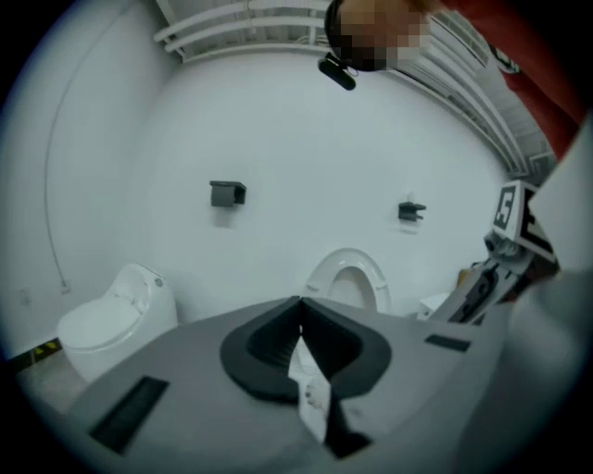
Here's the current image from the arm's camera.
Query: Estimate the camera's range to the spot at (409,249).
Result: approximately 78.3 cm
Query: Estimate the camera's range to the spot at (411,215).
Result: approximately 74.8 cm
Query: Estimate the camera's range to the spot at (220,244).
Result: approximately 76.7 cm
